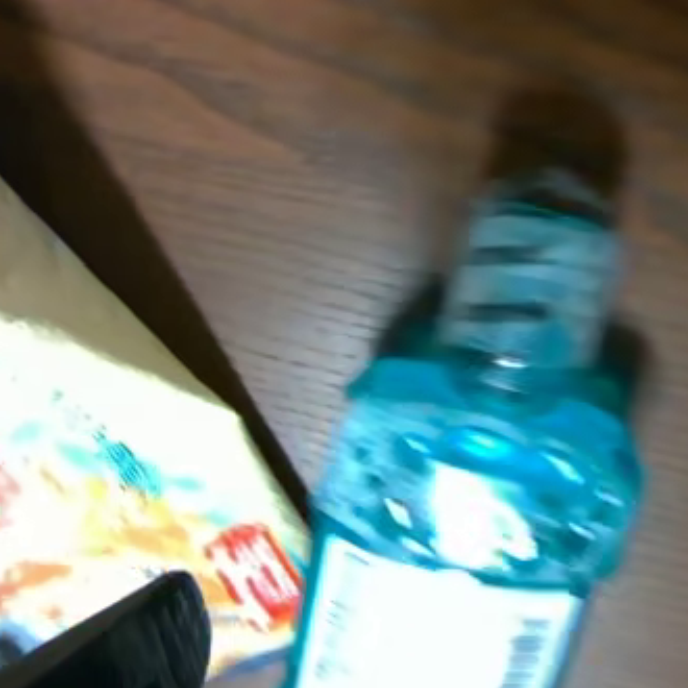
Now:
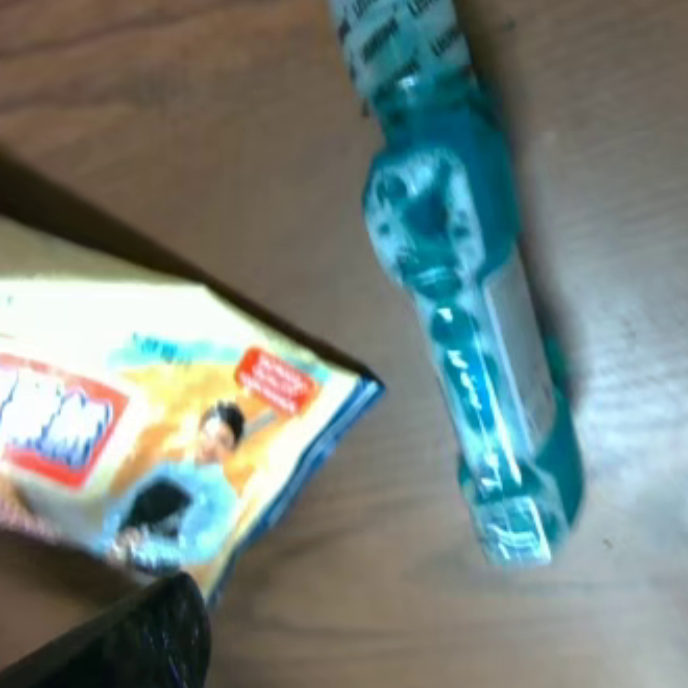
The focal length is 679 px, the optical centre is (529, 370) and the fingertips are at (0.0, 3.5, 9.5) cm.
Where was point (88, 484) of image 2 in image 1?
out of view
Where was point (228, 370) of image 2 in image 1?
[202, 533]
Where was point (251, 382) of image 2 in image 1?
[224, 562]
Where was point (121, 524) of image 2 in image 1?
out of view
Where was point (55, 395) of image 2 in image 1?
out of view
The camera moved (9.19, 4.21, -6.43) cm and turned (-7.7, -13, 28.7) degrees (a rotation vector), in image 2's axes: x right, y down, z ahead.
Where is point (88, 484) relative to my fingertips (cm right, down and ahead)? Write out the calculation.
Same point in image 1: out of view, so can't triangulate
Depth by eye ≈ 24.5 cm
Right of the camera ≈ -16.1 cm
Down from the camera ≈ 4.2 cm
Offset = (right, down, depth) - fingertips = (-16.1, 4.2, 24.5) - (0.0, 3.5, 9.5) = (-16.1, 0.7, 15.0) cm
If I closed now, would that point be between the fingertips? no
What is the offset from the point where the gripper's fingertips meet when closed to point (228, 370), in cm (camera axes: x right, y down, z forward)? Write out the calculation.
Same point in image 1: (202, 533)
Lens distortion: small
Without the rotation = (202, 533) rotated by (7.7, 13, -28.7) degrees = (461, 522)
Disparity in x = 461 - 228 = 233 px
Pixels from centre = 461 - 529 = -68 px
Depth = (focal length · move right - pixels from centre · move ahead) / disparity = (679 · 9.19 - (-68) · (-6.43)) / 233 = (6240.01 - 437.24) / 233 = 5802.77 / 233 = 24.9 cm
Right of the camera = (x - centre x) · depth / focal length = (228 - 529) · 24.9 / 679 = -11.0 cm
Down from the camera = (y - centre y) · depth / focal length = (370 - 370) · 24.9 / 679 = 0.0 cm
Offset = (right, down, depth) - fingertips = (-11.0, 0.0, 24.9) - (0.0, 3.5, 9.5) = (-11.0, -3.5, 15.4) cm
If I closed now, would that point be between the fingertips? no
